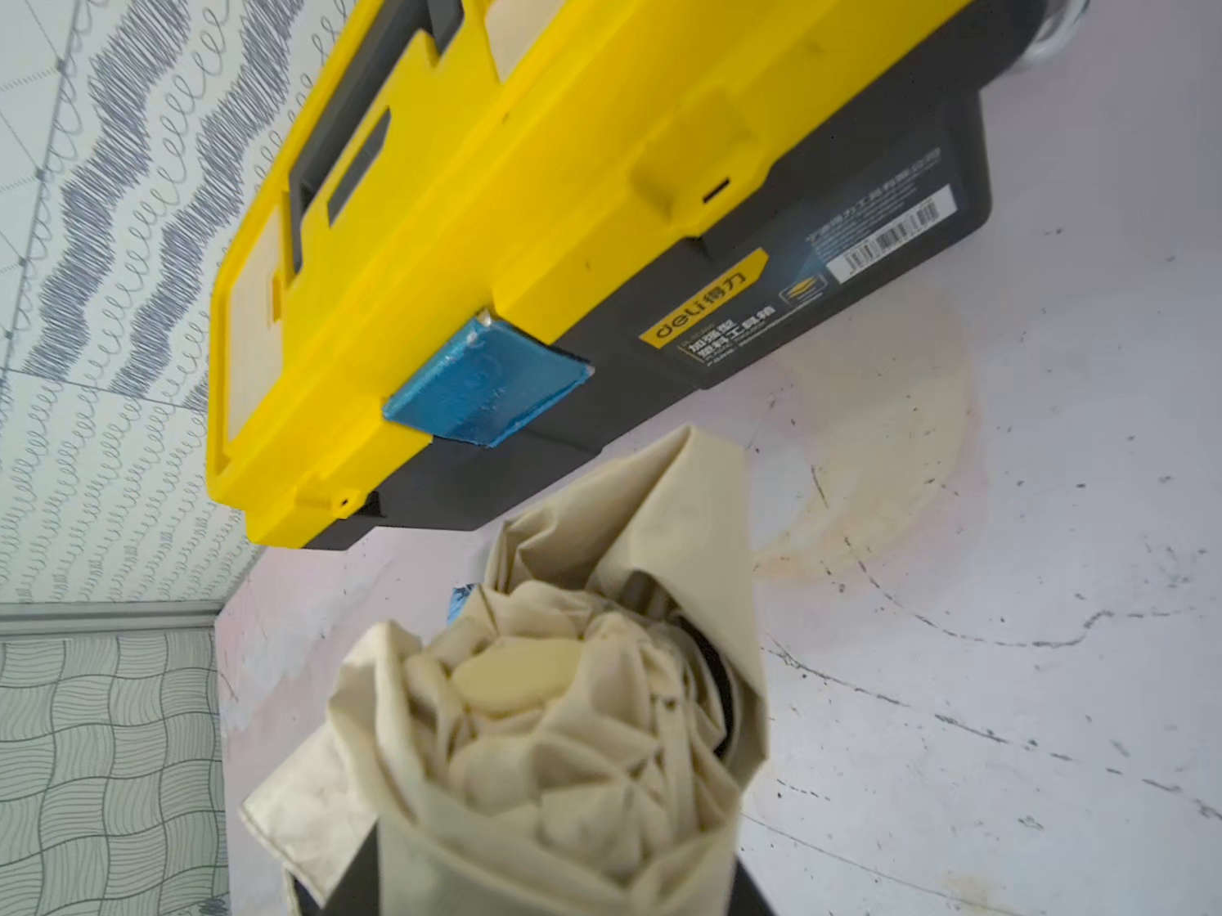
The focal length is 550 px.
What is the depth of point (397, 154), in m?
0.188
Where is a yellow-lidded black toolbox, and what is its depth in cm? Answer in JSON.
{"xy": [572, 199], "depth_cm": 15.2}
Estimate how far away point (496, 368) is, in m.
0.198
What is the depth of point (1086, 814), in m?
0.178
